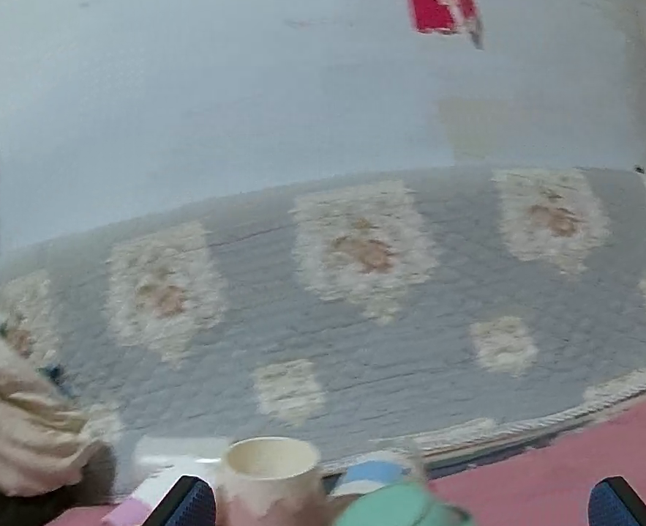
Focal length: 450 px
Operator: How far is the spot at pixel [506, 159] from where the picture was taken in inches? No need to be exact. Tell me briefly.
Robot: 28 inches or so.
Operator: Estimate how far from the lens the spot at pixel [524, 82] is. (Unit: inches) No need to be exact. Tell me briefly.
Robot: 28 inches or so.
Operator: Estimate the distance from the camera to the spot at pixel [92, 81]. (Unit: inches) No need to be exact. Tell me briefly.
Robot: Somewhere near 28 inches.
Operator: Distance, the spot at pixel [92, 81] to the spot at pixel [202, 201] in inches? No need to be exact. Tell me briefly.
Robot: Looks like 14 inches.
